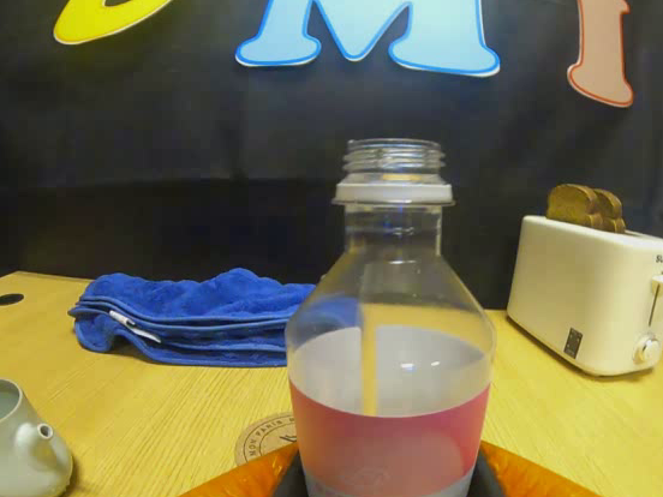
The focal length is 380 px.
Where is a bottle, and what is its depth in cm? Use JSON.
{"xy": [390, 331], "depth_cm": 9.1}
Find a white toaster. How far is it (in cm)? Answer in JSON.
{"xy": [593, 277], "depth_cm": 32.5}
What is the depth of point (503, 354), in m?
0.392
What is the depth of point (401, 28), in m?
0.411
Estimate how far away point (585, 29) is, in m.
0.415
